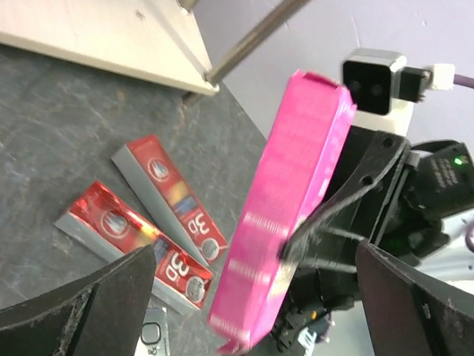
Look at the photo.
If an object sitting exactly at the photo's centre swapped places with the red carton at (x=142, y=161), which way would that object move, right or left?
left
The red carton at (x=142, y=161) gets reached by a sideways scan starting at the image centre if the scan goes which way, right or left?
left
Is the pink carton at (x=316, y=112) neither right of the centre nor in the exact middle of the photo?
no
